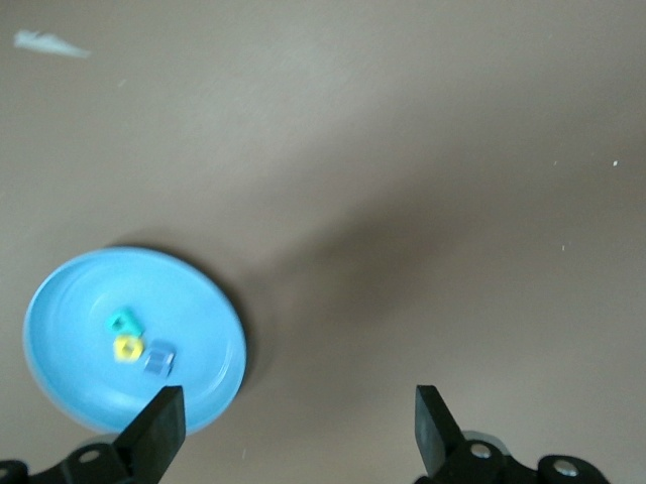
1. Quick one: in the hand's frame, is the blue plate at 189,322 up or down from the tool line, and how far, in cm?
Down by 2.7 cm
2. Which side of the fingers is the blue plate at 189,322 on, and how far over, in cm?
Left by 11.9 cm
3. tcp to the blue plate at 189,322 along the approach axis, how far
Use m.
0.202 m
